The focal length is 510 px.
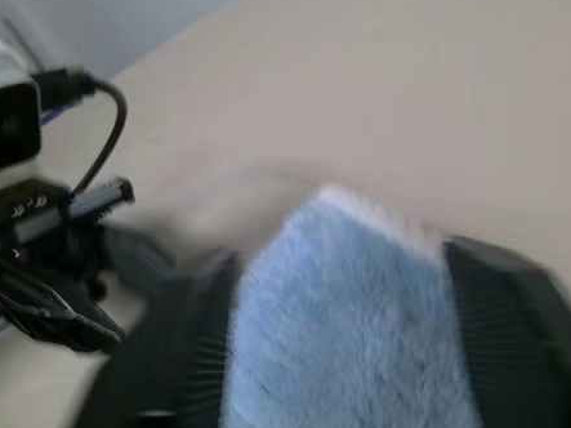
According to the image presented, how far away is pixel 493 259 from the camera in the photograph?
8.5 cm

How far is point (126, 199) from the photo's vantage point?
0.242 m

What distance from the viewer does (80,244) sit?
0.757 ft

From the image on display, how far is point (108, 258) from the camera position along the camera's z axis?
243 millimetres

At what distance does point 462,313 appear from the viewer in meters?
0.092

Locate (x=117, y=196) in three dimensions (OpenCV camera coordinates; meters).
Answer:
(-0.078, -0.008, 0.239)

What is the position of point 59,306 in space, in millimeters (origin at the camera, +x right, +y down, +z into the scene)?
(-80, 33, 180)

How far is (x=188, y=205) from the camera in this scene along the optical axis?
0.317m

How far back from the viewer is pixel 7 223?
0.206m

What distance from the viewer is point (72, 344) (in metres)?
0.184

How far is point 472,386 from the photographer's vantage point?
0.280ft

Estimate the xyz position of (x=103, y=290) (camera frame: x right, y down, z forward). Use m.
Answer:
(-0.088, 0.037, 0.247)
